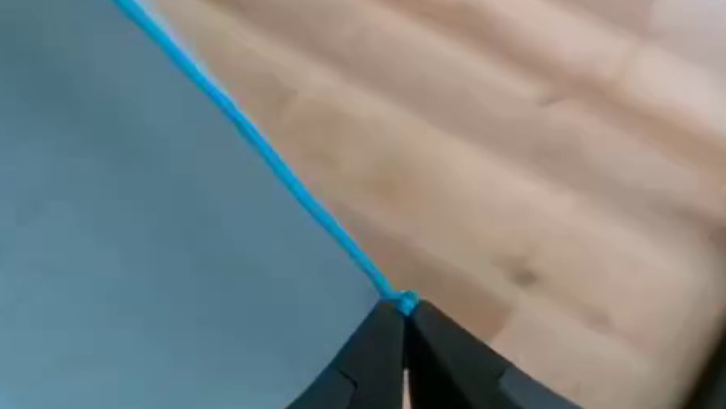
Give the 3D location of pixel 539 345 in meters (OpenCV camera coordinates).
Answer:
(0.084, 0.067, 0.245)

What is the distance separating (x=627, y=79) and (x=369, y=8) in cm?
13.6

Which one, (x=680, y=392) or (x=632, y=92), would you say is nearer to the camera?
(x=680, y=392)

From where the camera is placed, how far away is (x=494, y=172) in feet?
0.854

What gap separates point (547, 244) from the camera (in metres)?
0.252

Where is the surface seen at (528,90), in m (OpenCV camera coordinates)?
(0.083, -0.057, 0.265)

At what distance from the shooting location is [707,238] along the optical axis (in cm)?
24.6

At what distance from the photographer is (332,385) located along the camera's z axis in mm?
67

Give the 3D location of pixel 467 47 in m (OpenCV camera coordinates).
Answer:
(0.054, -0.080, 0.272)

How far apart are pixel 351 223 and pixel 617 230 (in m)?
0.129

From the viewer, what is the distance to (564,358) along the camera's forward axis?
0.243 meters

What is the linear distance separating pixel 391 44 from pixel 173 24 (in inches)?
4.73

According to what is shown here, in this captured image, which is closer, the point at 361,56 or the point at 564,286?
the point at 564,286

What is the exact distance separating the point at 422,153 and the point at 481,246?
5.5 centimetres

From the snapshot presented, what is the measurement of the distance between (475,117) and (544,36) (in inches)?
2.17

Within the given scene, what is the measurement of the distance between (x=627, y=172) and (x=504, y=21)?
0.322 ft

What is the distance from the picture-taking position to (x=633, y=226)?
250 mm

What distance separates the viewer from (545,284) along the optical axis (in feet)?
0.817

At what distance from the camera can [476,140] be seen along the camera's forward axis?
264 mm

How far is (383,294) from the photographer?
249mm

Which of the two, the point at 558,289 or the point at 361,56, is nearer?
the point at 558,289
